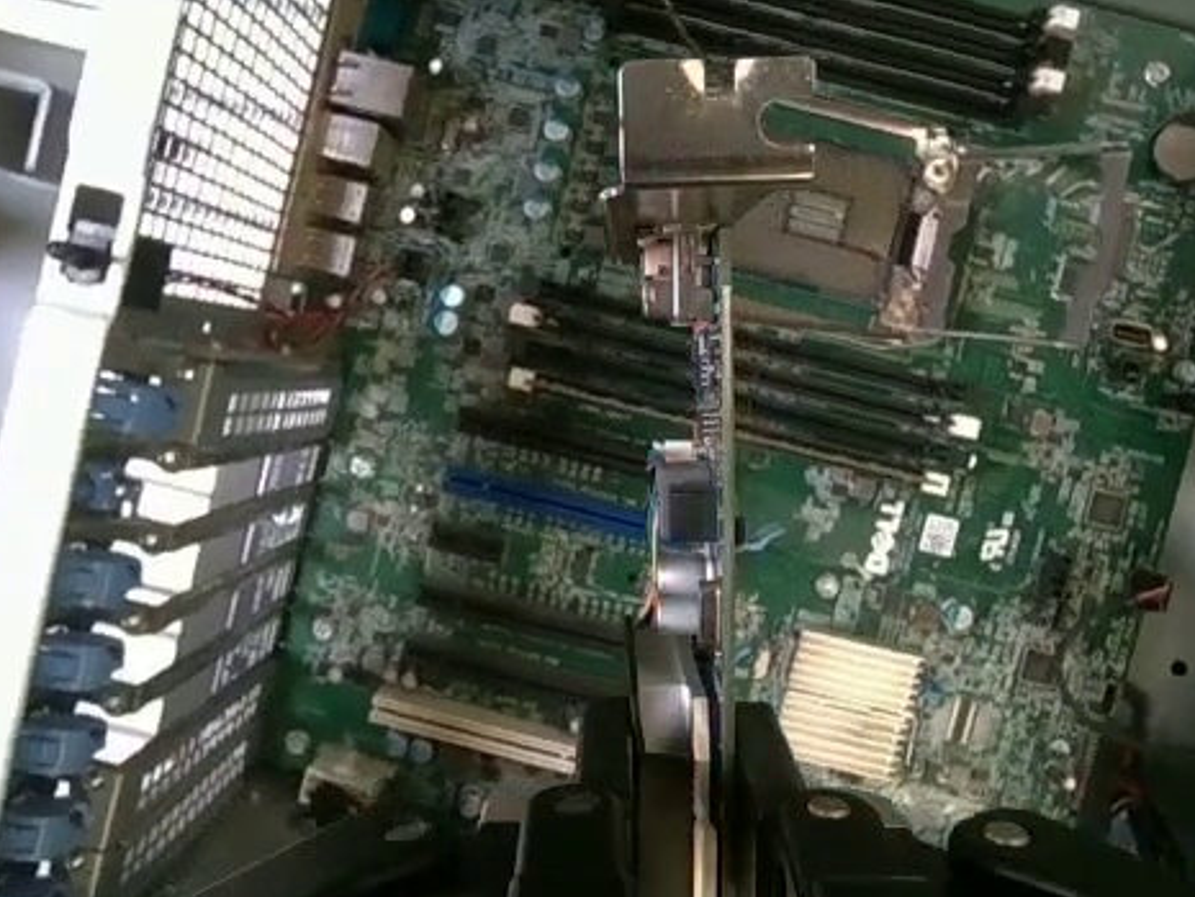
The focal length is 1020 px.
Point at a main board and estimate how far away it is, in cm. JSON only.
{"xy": [954, 497], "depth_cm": 34.0}
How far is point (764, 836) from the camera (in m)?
0.11
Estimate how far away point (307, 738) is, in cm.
35.3
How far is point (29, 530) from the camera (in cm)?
19.9
